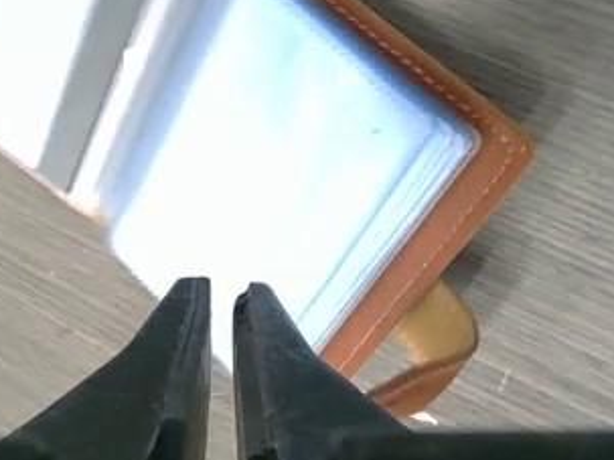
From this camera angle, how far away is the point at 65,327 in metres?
0.286

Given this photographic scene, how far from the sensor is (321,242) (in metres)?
0.205

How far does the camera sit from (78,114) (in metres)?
0.225

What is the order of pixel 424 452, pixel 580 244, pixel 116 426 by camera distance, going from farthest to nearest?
pixel 580 244 → pixel 116 426 → pixel 424 452

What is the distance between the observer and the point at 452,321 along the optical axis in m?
0.203

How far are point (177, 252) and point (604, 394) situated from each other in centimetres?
11.0

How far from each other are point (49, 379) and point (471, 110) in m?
0.190

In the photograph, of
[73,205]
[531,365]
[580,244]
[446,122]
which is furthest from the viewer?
[73,205]

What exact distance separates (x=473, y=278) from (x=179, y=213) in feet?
0.243

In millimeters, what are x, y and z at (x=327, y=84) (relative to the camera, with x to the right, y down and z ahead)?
(4, -31, 187)

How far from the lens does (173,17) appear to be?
0.653ft

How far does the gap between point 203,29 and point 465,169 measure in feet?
0.216

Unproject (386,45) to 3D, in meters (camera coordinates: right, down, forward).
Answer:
(0.016, -0.039, 0.184)

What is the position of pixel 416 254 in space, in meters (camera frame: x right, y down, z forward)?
(0.024, 0.005, 0.196)

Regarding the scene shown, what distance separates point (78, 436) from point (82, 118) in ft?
0.518

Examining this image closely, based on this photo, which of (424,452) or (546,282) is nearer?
(424,452)

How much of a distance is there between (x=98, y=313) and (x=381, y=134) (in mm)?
131

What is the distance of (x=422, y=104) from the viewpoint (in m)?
0.178

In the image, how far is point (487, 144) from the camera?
0.181 metres

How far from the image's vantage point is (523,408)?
228 millimetres

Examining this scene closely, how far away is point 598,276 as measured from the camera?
0.203 metres

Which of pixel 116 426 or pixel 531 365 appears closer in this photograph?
pixel 116 426

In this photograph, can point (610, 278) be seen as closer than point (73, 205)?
Yes
